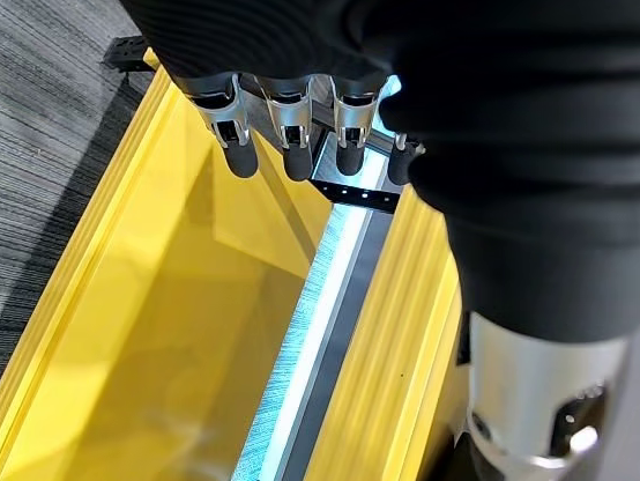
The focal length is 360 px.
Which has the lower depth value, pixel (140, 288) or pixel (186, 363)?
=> Pixel (140, 288).
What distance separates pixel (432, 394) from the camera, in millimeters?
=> Approximately 174 millimeters.
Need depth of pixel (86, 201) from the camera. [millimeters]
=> Approximately 461 millimeters.
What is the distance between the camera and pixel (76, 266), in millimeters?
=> Approximately 298 millimeters.
